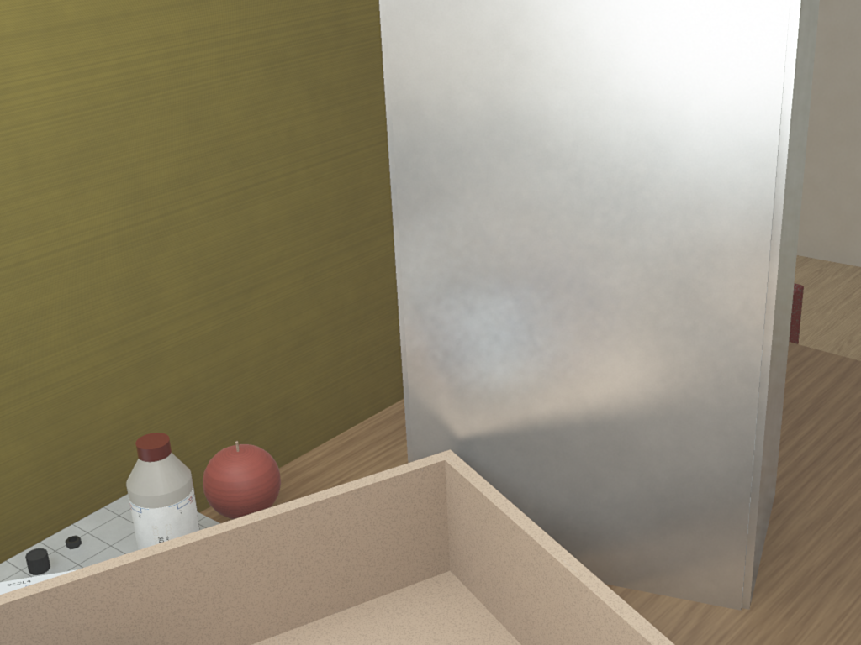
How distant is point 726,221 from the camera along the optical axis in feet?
2.802

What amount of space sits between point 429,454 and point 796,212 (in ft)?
1.253

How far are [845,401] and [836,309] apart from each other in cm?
209.7

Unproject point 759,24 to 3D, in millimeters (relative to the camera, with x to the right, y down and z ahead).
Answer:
(225, -204, 790)

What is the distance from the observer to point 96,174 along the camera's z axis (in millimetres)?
1381

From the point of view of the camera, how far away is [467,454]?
1.026m

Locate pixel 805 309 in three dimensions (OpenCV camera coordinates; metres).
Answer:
(1.071, -0.037, 3.297)

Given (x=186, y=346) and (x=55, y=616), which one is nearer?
(x=55, y=616)

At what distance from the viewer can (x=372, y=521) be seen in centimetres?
98.7

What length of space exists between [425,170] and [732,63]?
0.254 m

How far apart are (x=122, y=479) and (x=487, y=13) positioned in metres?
0.914

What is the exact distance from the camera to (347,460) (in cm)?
124.1

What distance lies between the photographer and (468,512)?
98.5 cm

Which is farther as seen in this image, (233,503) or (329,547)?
(233,503)

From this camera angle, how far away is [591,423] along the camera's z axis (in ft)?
3.171

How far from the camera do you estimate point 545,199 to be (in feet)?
2.955

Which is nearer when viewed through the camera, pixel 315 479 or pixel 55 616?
pixel 55 616
